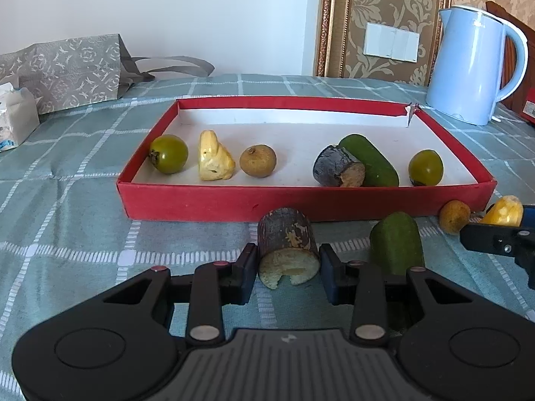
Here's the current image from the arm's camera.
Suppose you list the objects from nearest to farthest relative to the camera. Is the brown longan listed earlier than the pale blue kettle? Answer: Yes.
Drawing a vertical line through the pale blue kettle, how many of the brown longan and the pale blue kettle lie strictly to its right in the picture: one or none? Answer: None.
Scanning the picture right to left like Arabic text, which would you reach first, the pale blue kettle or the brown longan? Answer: The pale blue kettle.
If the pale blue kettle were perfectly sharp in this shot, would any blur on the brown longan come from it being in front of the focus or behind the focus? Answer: In front of the focus.
